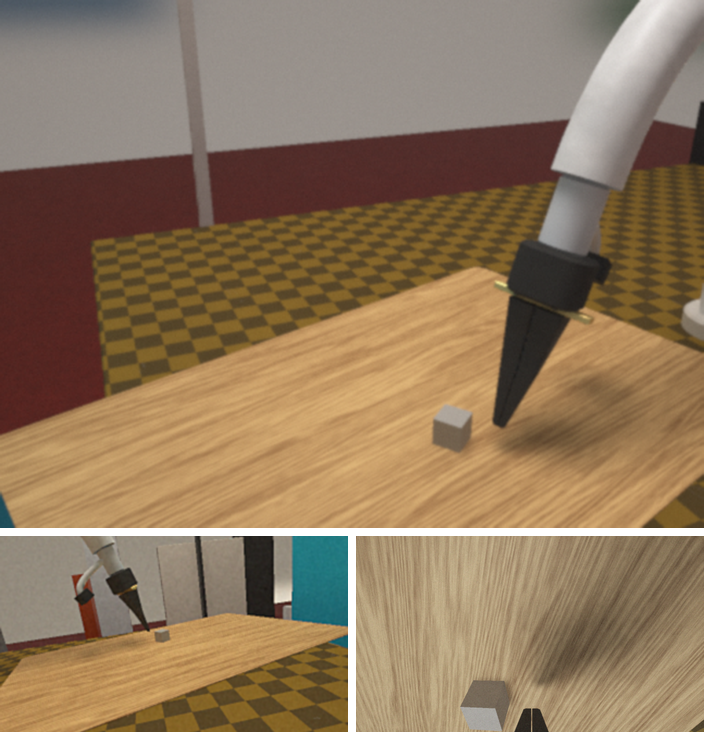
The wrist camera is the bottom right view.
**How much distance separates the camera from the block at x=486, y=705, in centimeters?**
16.0 centimeters

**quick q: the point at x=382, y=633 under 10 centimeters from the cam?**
no

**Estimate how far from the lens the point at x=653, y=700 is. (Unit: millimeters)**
167 millimeters

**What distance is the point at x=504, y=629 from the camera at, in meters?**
0.151 meters

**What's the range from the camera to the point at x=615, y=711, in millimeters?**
180 millimeters

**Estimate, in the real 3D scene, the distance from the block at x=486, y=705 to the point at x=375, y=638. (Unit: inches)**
4.0 inches

